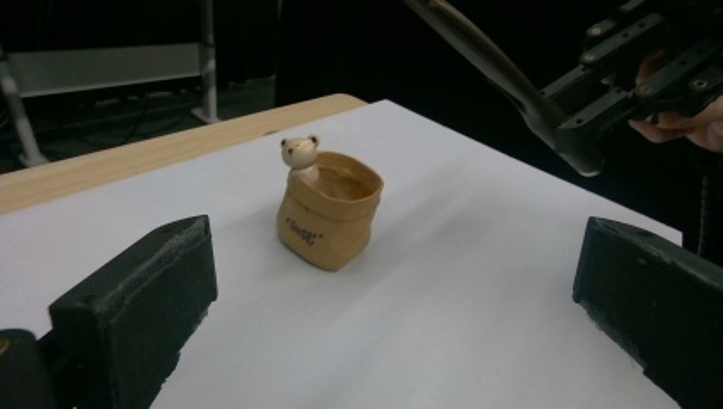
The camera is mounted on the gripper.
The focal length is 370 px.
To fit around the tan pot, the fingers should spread 7.5 cm.
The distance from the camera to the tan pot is 28.4 cm.
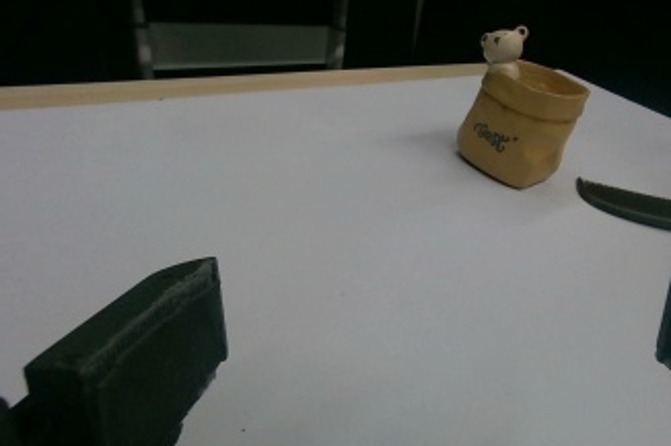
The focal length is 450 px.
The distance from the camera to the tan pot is 31.6 cm.
